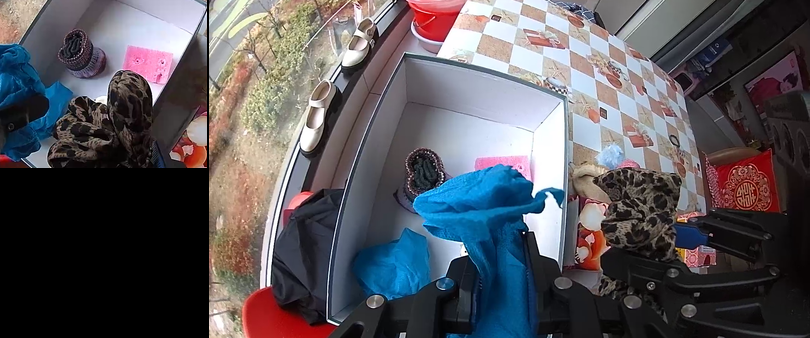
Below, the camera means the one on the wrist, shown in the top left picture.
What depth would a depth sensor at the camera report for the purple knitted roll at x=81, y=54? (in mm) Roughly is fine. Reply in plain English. 264 millimetres from the camera.
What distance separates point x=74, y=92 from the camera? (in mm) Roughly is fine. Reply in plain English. Roughly 328 millimetres from the viewpoint.
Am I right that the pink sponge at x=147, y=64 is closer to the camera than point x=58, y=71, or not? yes
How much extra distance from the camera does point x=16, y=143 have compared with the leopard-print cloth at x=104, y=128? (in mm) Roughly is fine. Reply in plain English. 51 millimetres more distance.
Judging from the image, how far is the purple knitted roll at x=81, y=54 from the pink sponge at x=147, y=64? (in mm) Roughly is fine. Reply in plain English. roughly 96 millimetres
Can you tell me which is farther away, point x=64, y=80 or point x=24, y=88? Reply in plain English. The farther one is point x=64, y=80.
